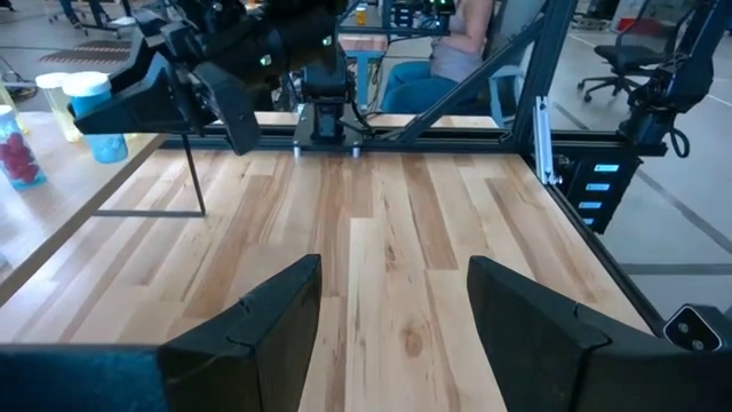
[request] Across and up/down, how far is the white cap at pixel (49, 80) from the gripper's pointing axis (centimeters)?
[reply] The gripper should go 30.7 centimeters to the left and 5.1 centimeters up.
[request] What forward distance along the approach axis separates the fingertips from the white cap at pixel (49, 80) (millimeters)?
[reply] It's 263 millimeters.
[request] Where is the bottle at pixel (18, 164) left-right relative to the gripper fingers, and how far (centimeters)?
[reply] About 29.0 centimeters to the left, I think.
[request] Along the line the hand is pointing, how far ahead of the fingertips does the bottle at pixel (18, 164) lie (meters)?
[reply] 0.190 meters in the pointing direction.
